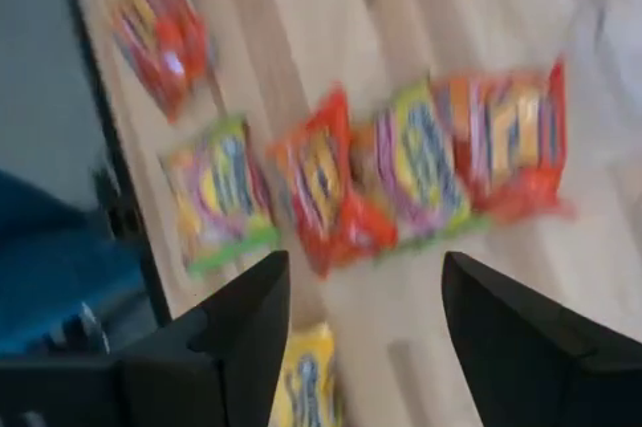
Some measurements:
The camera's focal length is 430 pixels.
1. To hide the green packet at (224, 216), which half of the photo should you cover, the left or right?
left
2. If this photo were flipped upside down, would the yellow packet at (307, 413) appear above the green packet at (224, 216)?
yes
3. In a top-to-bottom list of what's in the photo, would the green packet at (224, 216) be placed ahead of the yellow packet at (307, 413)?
yes
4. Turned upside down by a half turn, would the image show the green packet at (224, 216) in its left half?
no
